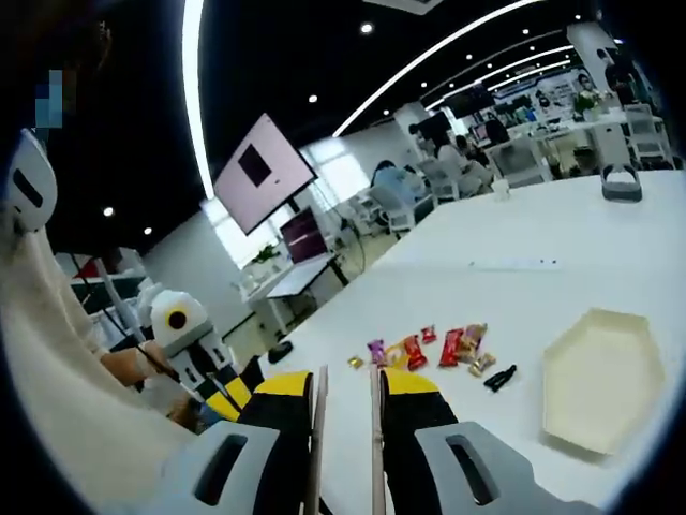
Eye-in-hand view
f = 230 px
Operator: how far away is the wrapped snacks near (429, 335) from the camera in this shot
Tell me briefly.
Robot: The camera is separated from the wrapped snacks near (429, 335) by 1.3 ft.
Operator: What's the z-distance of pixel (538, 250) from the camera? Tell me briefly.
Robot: The distance between the lens and pixel (538, 250) is 1.3 ft.
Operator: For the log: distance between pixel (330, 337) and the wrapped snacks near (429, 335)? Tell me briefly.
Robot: Between pixel (330, 337) and the wrapped snacks near (429, 335), the distance is 1.0 ft.
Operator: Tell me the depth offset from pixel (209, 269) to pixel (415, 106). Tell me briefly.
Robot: Along the optical axis, pixel (415, 106) is offset behind pixel (209, 269) by 3.1 ft.
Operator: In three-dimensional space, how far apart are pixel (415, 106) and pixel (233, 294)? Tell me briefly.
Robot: The distance separating pixel (415, 106) and pixel (233, 294) is roughly 21.7 ft.
